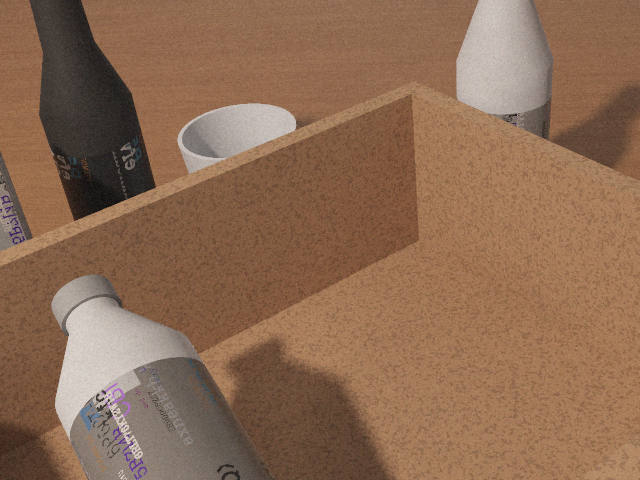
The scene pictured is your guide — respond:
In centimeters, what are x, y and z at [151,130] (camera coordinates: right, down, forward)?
(-16.5, -10.7, 80.7)

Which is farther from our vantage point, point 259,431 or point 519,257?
point 519,257

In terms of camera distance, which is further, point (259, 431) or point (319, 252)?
point (319, 252)

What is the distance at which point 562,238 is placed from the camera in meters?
0.472

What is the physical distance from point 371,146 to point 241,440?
259 millimetres

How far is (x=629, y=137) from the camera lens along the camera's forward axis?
2.290 feet

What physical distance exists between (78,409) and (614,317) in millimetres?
293

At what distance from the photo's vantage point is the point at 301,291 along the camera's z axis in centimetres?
55.8

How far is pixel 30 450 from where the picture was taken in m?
0.476

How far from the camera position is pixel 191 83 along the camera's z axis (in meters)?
0.890

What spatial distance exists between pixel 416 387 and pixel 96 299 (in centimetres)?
19.9

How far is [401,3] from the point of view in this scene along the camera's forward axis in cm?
102.3

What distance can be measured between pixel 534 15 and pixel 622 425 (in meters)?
0.242

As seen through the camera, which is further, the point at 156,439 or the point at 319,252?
the point at 319,252

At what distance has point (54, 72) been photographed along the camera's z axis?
504mm

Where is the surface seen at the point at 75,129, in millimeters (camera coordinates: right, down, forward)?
(-152, -69, 513)

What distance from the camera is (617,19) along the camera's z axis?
908 mm
